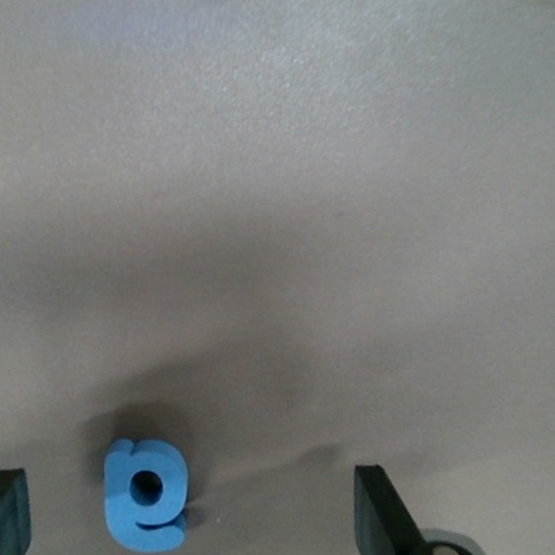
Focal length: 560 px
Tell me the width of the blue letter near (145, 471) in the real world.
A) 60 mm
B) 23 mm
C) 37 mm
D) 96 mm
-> B
